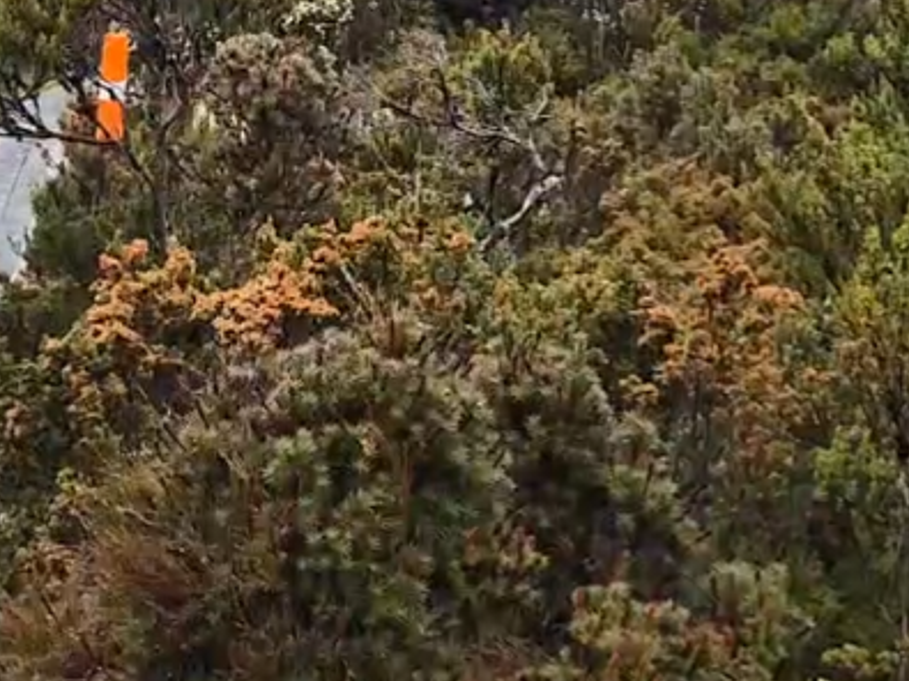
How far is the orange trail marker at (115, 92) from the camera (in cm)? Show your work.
Edge pixels: (117, 27), (108, 143)
Physical size across the line of sight ≈ 36.6 cm
Size in pixels = √((117 − 108)² + (143 − 27)²) = 116 px
Focal length ≈ 1990 px
Distance = focal length × physical size ÷ size in pixels = 1990 × 36.6 ÷ 116 = 627.9 cm
